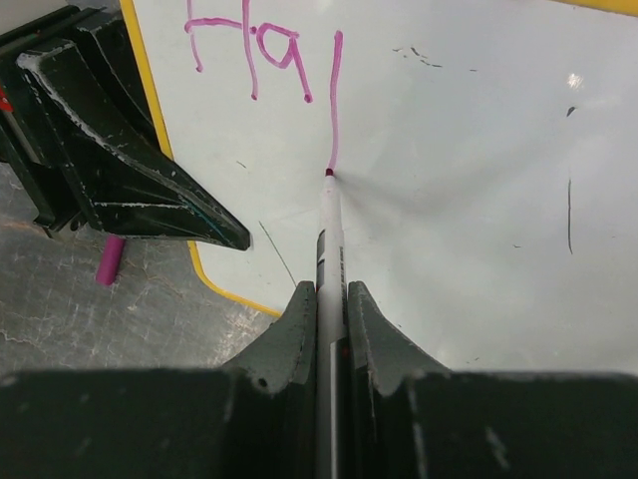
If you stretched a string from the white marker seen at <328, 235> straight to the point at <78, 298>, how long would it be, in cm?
Around 26.2 centimetres.
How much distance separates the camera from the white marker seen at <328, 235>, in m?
Looks like 0.153 metres.
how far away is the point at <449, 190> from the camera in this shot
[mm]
Looks like 164 millimetres.
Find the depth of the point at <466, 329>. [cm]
Estimated at 21.8 centimetres.
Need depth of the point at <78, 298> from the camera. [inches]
That's 13.1 inches.
